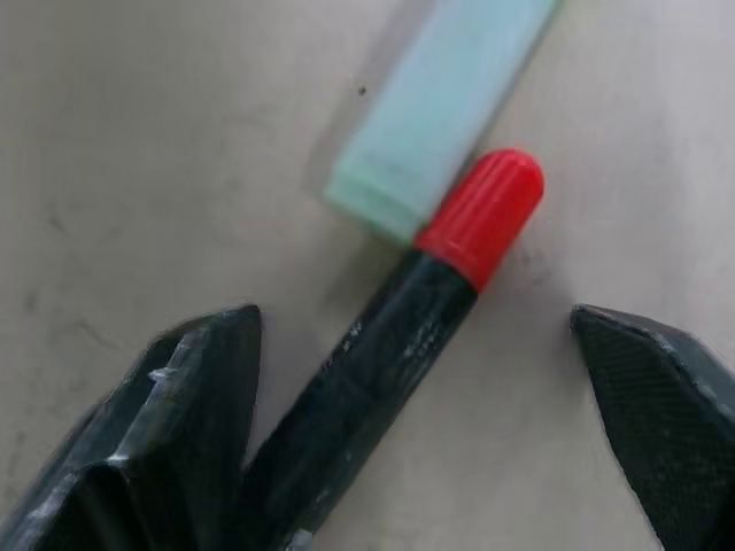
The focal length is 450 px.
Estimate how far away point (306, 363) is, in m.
0.098
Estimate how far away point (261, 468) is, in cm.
8.2
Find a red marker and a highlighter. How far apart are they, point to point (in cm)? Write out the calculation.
Red marker: pixel (401, 333), depth ≈ 8.7 cm
Highlighter: pixel (443, 109), depth ≈ 9.6 cm
Difference across the image ≈ 4.8 cm
Depth difference = 9.6 - 8.7 = 0.9 cm
Distance = √(difference across the image² + depth difference²) = √(4.8² + 0.9²) = 4.9 cm
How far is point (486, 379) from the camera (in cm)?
9.9
